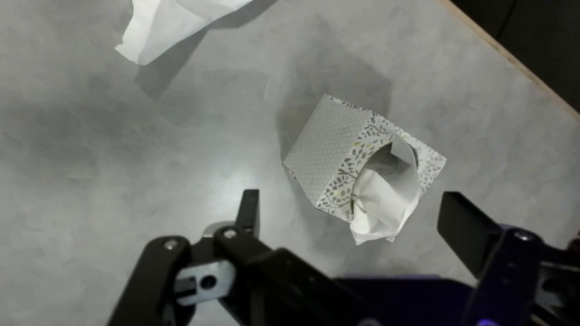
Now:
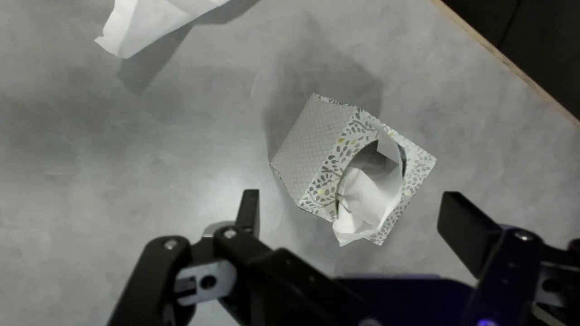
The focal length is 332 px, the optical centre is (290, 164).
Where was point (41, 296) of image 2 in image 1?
[65, 295]
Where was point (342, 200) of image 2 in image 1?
[357, 200]
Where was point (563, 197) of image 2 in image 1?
[563, 189]
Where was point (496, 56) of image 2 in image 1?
[501, 54]
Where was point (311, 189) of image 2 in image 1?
[328, 190]
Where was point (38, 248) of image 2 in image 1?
[61, 249]
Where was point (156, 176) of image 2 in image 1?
[173, 178]
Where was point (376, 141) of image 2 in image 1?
[390, 144]
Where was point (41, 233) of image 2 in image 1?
[64, 234]
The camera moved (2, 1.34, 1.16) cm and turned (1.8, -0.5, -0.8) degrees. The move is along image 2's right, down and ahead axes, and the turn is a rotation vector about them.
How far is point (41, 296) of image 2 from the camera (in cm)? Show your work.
Same point in image 1: (65, 295)
Lens distortion: small
With the camera's turn undone = (65, 295) rotated by (-1.8, 0.5, 0.8) degrees = (64, 303)
Shift in x = 64 - 41 = 23 px
Pixels from centre = 64 - 290 = -226 px
Depth = (focal length · move right - pixels from centre · move ahead) / shift = (332 · 2 - (-226) · 1.16) / 23 = (664 - (-262.16)) / 23 = 926.16 / 23 = 40.3 cm
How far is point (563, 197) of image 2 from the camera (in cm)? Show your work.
Same point in image 1: (563, 189)
Lens distortion: small
With the camera's turn undone = (563, 189) rotated by (-1.8, 0.5, 0.8) degrees = (568, 204)
Shift in y = 204 - 197 = 7 px, too small to triangulate
Estimated depth ≈ 60.2 cm
